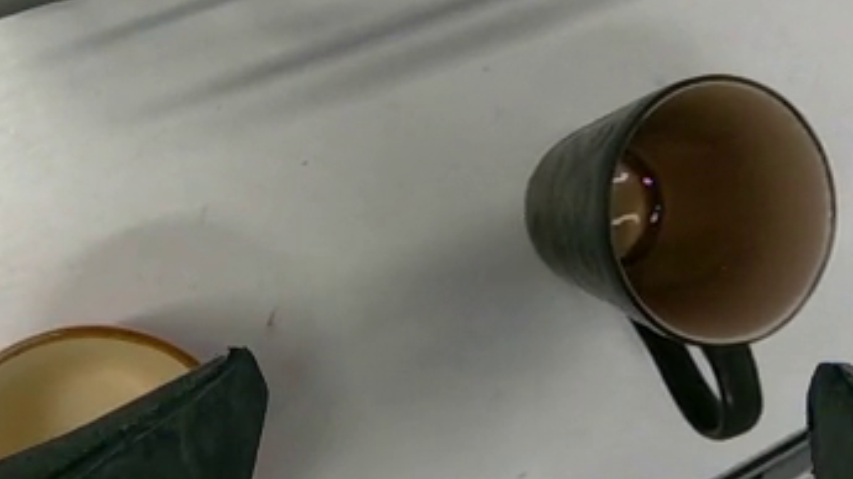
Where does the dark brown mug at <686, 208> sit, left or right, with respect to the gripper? right
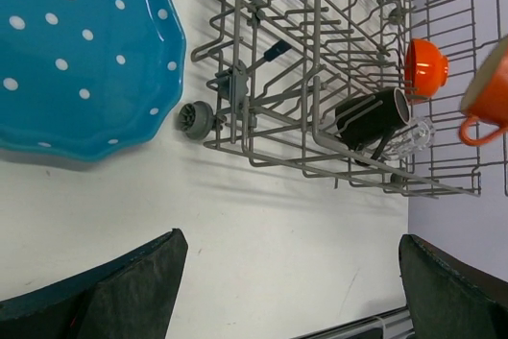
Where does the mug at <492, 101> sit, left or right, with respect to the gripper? right
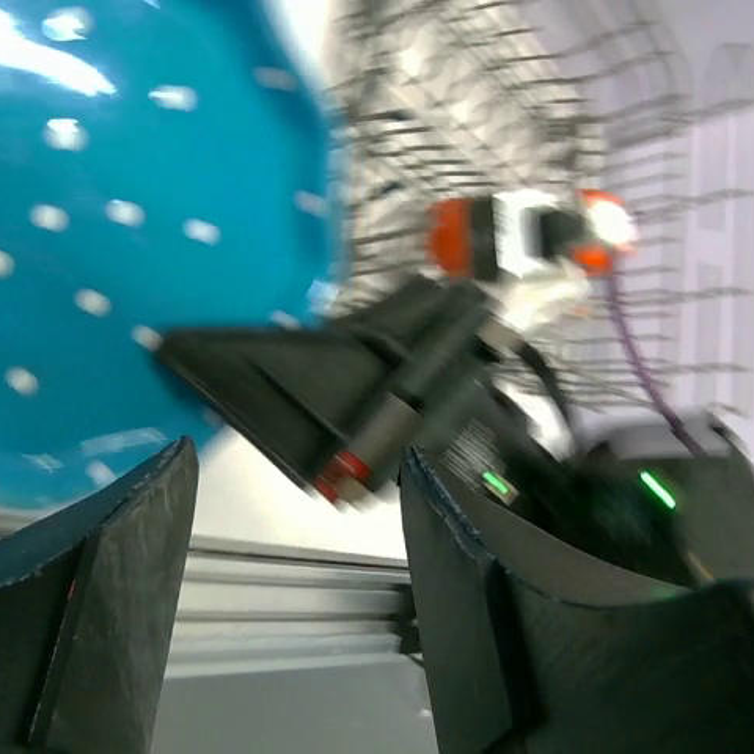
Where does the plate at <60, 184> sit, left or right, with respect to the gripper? left
